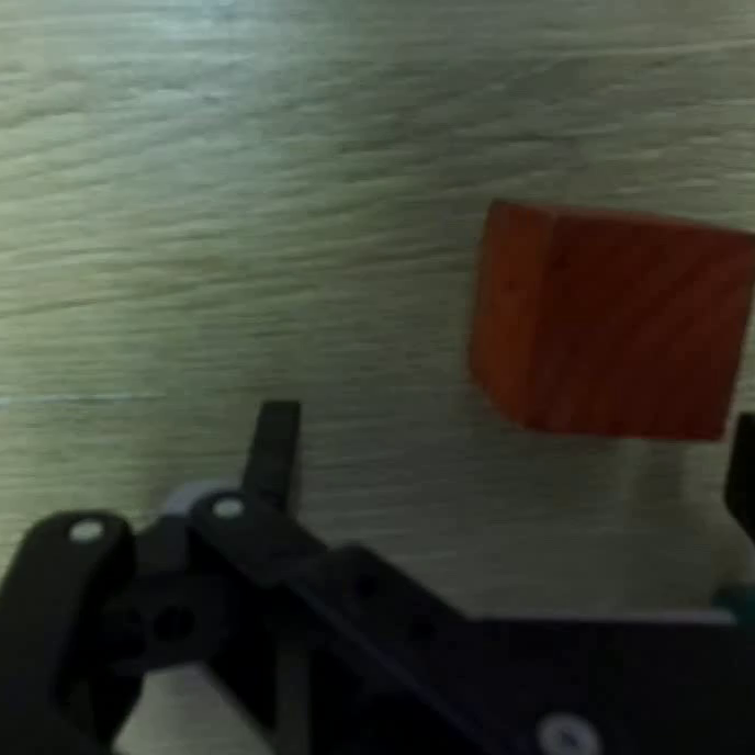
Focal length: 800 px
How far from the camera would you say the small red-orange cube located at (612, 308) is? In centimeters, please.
about 14.2 cm
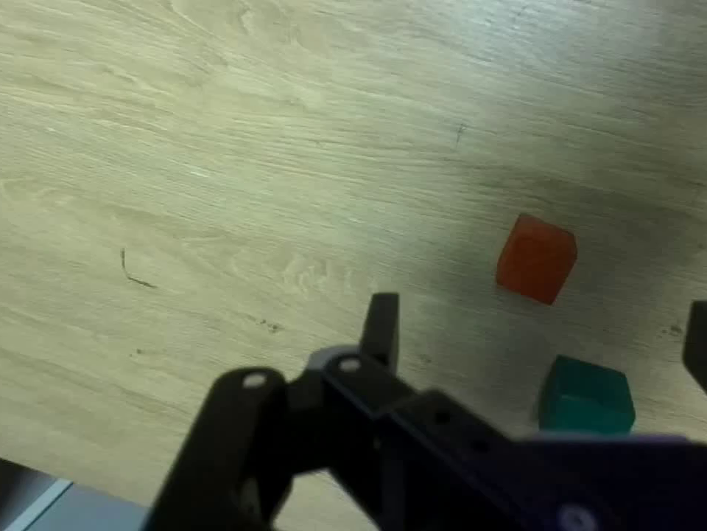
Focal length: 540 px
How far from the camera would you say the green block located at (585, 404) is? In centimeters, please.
about 35.7 cm
